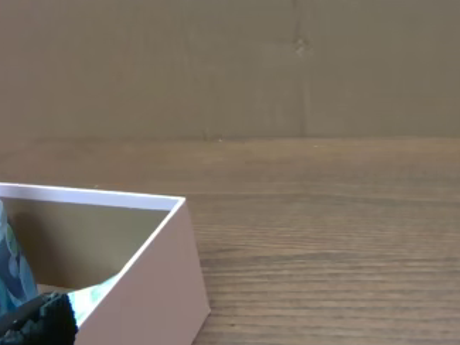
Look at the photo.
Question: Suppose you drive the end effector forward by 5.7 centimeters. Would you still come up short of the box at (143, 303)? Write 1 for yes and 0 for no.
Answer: 1

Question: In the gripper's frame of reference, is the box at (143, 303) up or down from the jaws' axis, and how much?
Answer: 12.0 centimeters down.

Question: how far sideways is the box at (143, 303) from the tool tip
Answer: 8.4 centimeters to the left.

